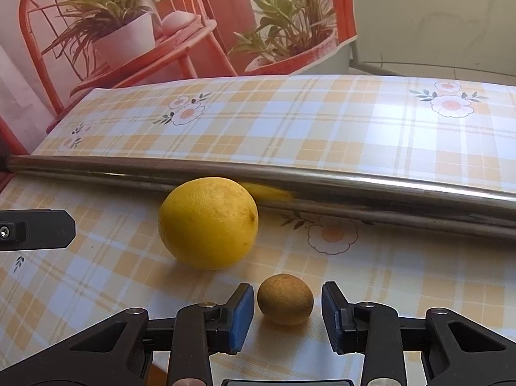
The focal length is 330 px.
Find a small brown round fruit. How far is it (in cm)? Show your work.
Pixel: (286, 299)
Edges: (265, 280), (305, 320)
Size in the image = √((305 − 265)² + (320 − 280)²) = 57 px
Actual size ≈ 2.9 cm
Depth = focal length × actual size / size in the image = 330 × 2.9 / 57 = 16.8 cm
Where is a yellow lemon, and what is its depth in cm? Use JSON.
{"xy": [208, 222], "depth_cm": 17.4}
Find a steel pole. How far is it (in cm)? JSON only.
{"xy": [392, 191], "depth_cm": 17.9}
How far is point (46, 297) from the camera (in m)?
0.226
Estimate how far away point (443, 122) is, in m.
0.246
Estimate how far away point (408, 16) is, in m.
1.001
